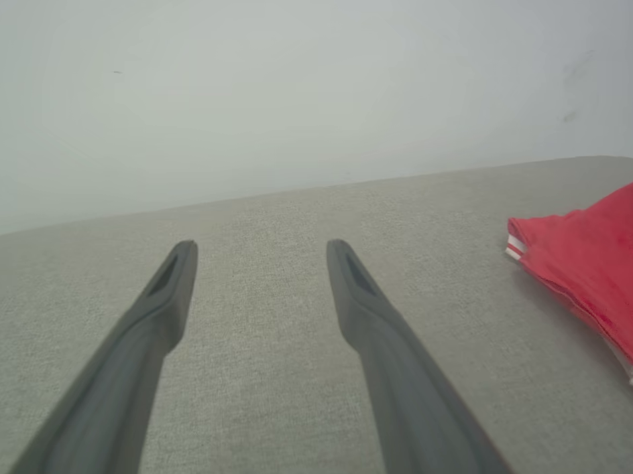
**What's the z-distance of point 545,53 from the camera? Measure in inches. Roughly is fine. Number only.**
25

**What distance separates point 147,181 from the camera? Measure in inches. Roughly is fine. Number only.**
21

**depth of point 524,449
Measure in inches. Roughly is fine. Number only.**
7

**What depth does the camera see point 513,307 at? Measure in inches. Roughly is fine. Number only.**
10

